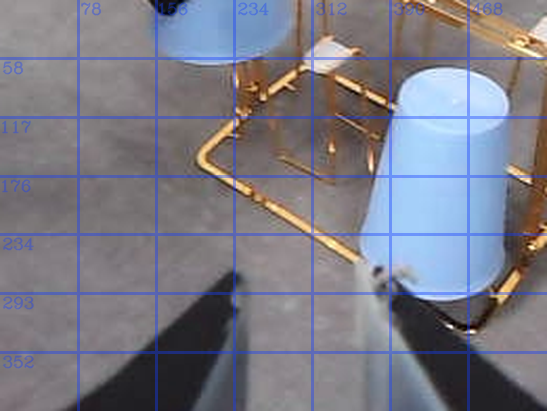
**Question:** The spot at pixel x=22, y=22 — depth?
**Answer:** ~74.7 cm

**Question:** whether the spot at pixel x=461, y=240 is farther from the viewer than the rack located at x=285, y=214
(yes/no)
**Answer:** no

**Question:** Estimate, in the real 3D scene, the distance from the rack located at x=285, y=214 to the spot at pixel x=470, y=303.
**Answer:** ~13.0 cm

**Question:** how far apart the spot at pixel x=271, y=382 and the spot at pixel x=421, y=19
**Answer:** ~32.8 cm

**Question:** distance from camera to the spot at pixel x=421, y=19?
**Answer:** ~72.6 cm

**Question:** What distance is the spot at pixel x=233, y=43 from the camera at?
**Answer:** ~49.6 cm

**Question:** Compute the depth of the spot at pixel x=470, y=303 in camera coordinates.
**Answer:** ~56.1 cm

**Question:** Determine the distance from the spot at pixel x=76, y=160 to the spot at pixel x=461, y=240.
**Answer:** ~28.8 cm

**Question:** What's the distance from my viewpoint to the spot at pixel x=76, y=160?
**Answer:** ~65.2 cm

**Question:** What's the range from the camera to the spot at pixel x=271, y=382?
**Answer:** ~54.0 cm

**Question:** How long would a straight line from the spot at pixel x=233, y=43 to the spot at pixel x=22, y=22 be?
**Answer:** ~31.3 cm

